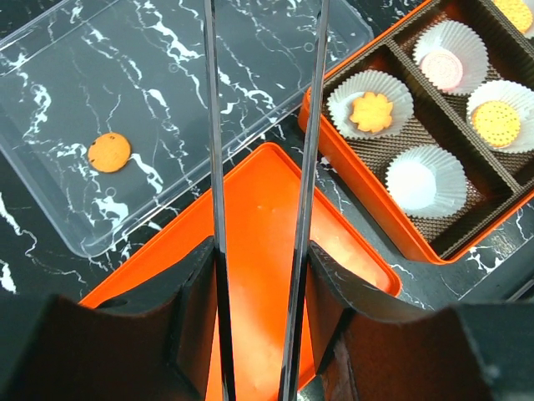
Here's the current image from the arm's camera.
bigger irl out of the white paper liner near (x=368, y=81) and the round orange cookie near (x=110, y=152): the white paper liner
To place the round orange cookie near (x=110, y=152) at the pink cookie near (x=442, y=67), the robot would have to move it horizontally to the right in the image.
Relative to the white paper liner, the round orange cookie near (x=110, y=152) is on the left in the image.
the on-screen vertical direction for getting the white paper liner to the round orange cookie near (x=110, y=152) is down
